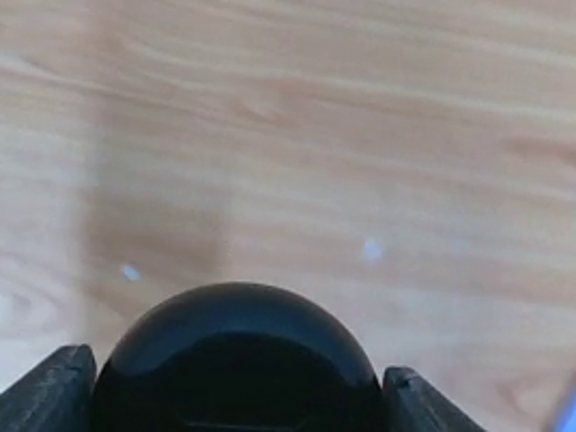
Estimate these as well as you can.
The distance between the lens and the spot at pixel x=516, y=267 is 9.3 inches.
The depth at the spot at pixel x=370, y=263 is 9.0 inches.
Looking at the spot at pixel x=31, y=385 and the spot at pixel x=445, y=387, what sits nearer the lens is the spot at pixel x=31, y=385.
Looking through the camera, the spot at pixel x=52, y=29 is about 8.4 inches away.
The actual distance between the spot at pixel x=516, y=267 and the spot at pixel x=445, y=387 is close to 1.5 inches.
